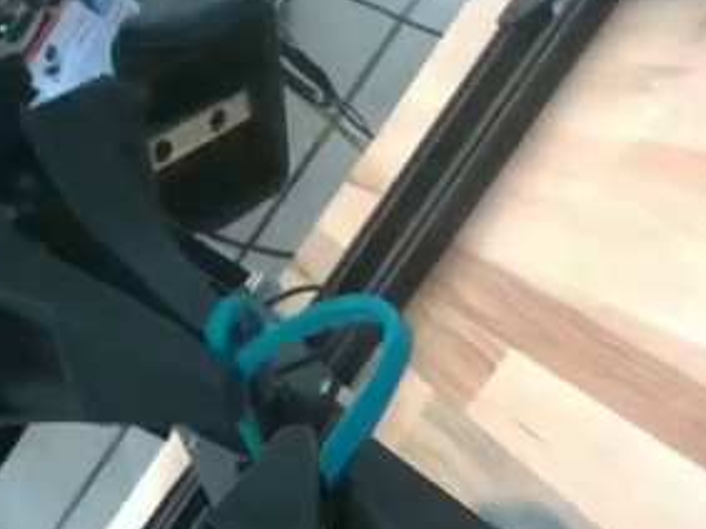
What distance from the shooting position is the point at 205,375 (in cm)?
13.3

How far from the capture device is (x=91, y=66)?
1.04m

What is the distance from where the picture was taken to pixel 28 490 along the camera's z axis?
3366 millimetres

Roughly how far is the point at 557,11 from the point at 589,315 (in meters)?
0.23

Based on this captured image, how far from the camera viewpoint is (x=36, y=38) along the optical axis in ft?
3.35

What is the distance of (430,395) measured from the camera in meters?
0.48

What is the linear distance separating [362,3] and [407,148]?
287.0cm

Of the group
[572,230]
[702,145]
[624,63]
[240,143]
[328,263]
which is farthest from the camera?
[328,263]

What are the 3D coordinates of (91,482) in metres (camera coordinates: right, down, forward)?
(-0.993, 0.827, 2.924)

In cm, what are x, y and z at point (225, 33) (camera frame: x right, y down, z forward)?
(-3.4, -6.1, 21.5)

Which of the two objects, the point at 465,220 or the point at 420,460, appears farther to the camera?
the point at 465,220

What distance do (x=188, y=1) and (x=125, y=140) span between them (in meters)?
0.06

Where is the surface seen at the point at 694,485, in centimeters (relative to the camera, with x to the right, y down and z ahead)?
(13.3, 8.8, 33.5)

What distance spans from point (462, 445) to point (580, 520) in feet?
0.28

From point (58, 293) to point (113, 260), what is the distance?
0.045 ft

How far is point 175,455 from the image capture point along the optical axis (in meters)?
0.67

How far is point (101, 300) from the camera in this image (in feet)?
0.46

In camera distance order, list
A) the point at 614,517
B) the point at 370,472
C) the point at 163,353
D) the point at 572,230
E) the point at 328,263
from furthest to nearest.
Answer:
the point at 328,263, the point at 572,230, the point at 614,517, the point at 163,353, the point at 370,472

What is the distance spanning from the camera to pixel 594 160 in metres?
0.48

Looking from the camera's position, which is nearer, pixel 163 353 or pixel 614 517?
pixel 163 353

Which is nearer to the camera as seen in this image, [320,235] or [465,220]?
[465,220]

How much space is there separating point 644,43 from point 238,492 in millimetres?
484

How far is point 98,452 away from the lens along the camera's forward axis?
3.00 m
